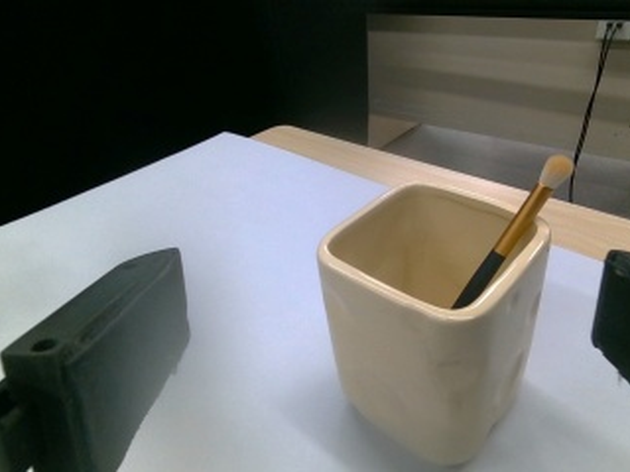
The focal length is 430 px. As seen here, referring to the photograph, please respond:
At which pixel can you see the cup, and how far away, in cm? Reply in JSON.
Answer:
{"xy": [432, 345], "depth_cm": 15.3}

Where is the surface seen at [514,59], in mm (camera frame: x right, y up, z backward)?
(622, 548, -1274)

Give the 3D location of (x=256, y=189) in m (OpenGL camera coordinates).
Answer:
(-0.063, 0.051, -0.481)

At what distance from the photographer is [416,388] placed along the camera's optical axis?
0.174 metres

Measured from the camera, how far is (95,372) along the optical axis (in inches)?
2.48

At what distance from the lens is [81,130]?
0.934m

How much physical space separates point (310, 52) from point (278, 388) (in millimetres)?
1110

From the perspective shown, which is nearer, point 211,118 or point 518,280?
point 518,280

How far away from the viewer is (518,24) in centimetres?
121.7

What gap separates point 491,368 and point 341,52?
48.99 inches

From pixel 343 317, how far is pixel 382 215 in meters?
0.058

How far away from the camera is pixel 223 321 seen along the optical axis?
12.55 inches

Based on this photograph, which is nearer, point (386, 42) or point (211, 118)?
point (211, 118)

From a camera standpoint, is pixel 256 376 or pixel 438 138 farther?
pixel 438 138

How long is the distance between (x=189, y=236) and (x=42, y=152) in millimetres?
665

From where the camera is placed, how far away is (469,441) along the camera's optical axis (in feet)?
0.631

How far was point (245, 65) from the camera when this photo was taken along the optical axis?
43.67 inches

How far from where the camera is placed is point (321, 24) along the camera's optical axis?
1184 millimetres
